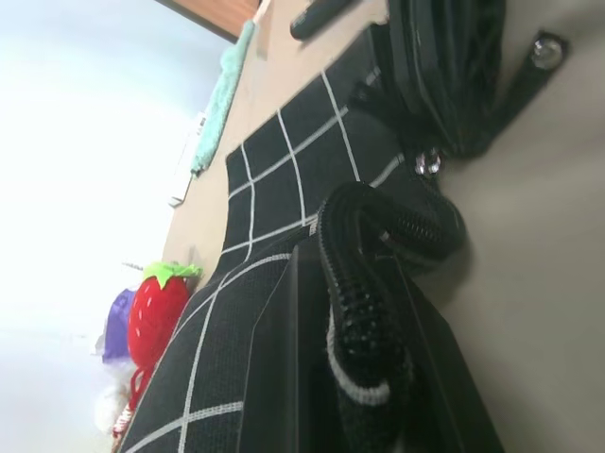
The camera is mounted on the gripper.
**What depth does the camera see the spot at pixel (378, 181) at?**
0.139 m

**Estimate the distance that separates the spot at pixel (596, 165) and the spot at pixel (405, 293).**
0.061 m

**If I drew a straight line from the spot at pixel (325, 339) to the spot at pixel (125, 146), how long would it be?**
0.816 m

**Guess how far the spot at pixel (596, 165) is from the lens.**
0.090 m

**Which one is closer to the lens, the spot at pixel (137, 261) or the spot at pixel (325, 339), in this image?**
the spot at pixel (325, 339)

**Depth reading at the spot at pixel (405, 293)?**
0.074 m

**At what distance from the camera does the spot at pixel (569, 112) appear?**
0.100 m

